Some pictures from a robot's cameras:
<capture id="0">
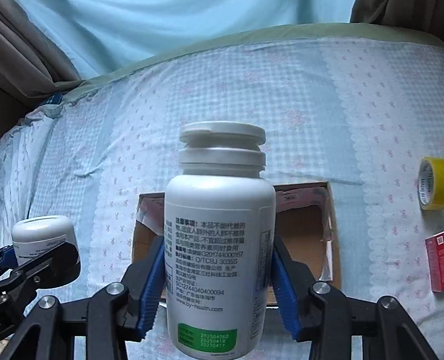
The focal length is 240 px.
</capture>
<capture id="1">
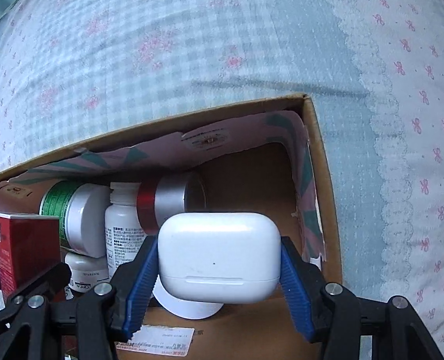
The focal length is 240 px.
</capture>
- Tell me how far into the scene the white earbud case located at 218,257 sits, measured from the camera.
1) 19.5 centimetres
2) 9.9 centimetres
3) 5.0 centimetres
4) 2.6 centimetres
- 2
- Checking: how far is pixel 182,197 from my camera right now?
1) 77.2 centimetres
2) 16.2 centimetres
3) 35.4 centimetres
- 2
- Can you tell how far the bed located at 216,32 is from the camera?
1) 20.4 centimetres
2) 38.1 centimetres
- 1
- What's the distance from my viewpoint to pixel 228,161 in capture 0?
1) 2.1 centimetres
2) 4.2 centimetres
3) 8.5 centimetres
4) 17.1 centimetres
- 3
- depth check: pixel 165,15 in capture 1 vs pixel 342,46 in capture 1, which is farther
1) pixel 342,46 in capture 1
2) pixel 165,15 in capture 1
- 2
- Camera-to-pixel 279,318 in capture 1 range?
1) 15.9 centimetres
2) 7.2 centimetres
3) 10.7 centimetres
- 1
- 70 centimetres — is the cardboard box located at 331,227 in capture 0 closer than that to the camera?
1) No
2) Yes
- 2
